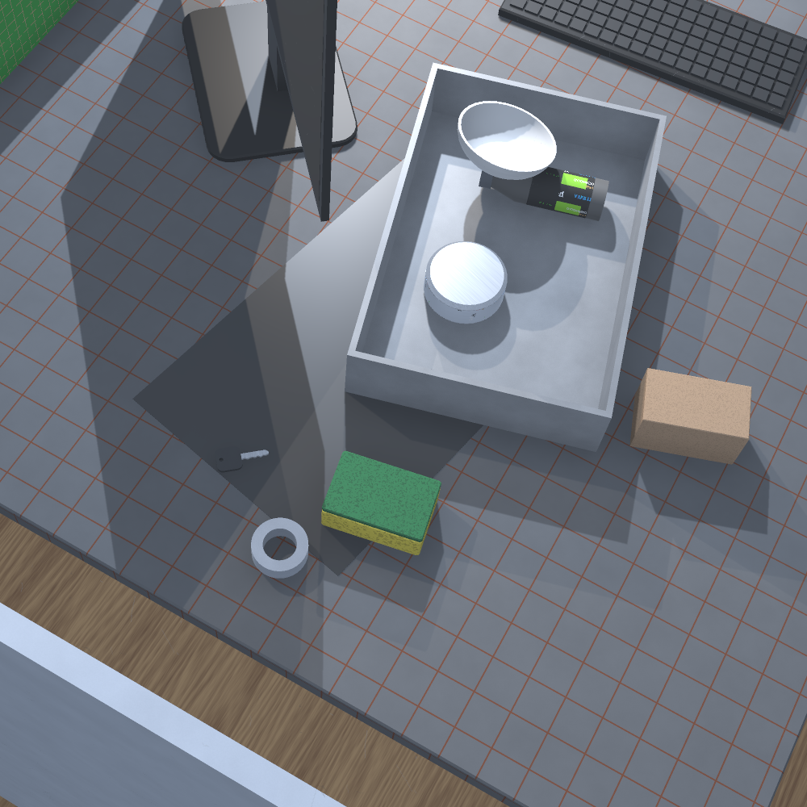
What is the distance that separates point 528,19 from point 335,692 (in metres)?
0.835

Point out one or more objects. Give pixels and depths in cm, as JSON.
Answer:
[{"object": "sponge", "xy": [380, 503], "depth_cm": 127.9}, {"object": "key", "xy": [234, 457], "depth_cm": 133.0}]

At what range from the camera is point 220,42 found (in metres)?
1.565

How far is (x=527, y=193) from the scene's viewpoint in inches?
57.65

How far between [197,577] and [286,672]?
4.83 inches

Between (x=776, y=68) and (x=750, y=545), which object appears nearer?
(x=750, y=545)

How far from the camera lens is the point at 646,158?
151.6cm

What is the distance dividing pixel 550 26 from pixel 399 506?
657mm

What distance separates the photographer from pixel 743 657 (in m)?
1.277

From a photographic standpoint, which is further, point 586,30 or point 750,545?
point 586,30

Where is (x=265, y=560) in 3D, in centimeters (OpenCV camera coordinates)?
(-12.9, 14.6, 126.7)

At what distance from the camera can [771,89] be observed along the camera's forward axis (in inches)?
62.39

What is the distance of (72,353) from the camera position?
1376 mm

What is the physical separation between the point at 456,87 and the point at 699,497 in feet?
1.716

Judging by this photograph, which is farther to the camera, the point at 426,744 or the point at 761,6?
the point at 761,6

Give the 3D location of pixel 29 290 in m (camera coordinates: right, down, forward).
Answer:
(-0.386, -0.117, 1.407)

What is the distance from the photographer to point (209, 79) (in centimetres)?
153.8

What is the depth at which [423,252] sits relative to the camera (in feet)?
4.781
